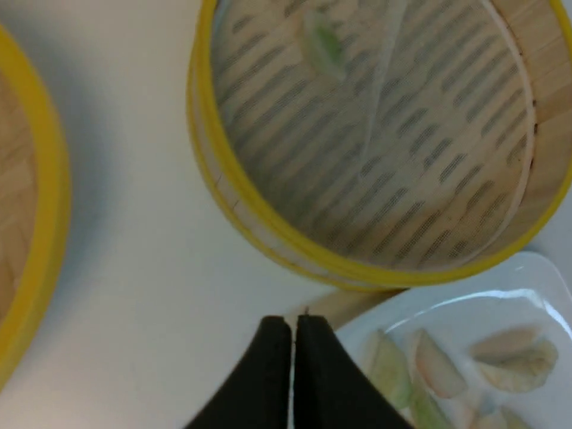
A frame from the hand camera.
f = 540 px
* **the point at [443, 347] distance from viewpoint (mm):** 374
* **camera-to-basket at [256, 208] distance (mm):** 300
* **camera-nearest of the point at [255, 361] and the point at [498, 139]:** point at [255, 361]
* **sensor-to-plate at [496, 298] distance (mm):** 385
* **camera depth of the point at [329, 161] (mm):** 353
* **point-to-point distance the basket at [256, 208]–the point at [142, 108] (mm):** 120
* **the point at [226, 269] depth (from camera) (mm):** 354
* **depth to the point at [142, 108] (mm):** 360
